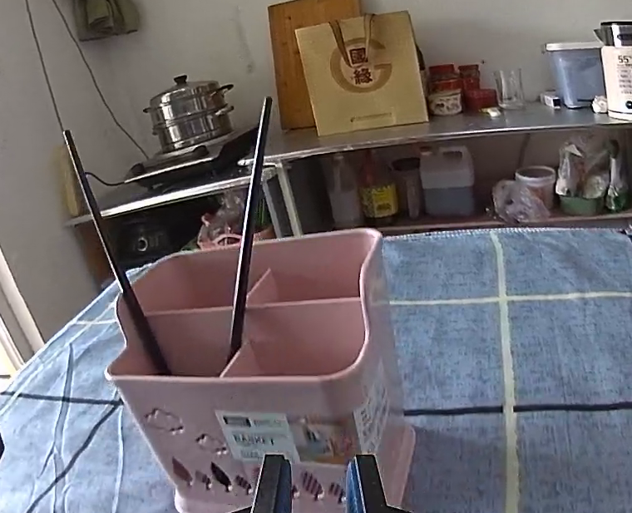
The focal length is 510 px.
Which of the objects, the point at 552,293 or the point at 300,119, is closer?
the point at 552,293

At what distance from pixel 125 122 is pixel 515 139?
1349 millimetres

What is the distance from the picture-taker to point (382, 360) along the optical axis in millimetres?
254

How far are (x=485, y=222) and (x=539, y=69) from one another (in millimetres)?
519

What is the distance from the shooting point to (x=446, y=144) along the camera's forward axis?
148.0 cm

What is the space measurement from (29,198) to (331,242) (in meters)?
1.401

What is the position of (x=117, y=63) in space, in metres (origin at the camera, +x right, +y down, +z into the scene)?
(-0.733, -0.753, 1.741)

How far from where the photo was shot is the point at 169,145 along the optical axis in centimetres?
148.8

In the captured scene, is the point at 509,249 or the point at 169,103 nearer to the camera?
the point at 509,249

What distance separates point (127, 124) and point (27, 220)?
0.584m

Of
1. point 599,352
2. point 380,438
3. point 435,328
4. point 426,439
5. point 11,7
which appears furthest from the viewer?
point 11,7

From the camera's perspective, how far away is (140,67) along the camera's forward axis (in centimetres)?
173.9

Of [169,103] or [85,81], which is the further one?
[85,81]

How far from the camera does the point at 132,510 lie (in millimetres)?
290

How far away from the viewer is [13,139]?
1319mm

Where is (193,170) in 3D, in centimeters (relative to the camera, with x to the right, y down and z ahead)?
(-33.3, -24.4, 137.1)

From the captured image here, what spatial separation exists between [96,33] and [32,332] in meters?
1.075

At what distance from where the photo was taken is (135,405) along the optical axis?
0.257 meters

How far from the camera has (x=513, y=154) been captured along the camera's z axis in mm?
1520

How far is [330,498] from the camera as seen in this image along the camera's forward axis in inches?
9.66

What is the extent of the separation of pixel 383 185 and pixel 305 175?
0.861 ft

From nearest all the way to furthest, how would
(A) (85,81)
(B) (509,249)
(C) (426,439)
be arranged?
(C) (426,439)
(B) (509,249)
(A) (85,81)

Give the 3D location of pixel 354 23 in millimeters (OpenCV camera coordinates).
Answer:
(100, -623, 1260)
